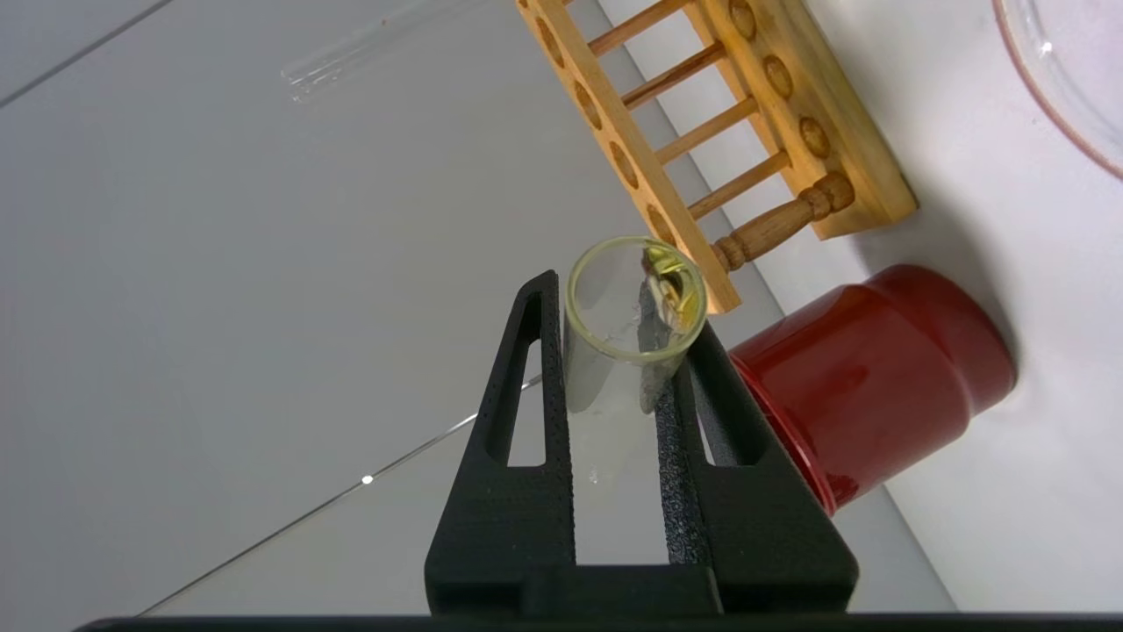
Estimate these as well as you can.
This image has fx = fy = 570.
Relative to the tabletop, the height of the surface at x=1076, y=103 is 0.0 cm.
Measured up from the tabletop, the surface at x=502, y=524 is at 15.9 cm.
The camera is 13.6 cm above the tabletop.
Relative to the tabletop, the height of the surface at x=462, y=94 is 12.5 cm.
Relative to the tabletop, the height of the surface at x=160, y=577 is 53.5 cm.
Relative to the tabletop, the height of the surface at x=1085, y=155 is 0.0 cm.
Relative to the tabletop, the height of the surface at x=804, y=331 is 5.9 cm.
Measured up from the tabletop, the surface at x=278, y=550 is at 44.3 cm.
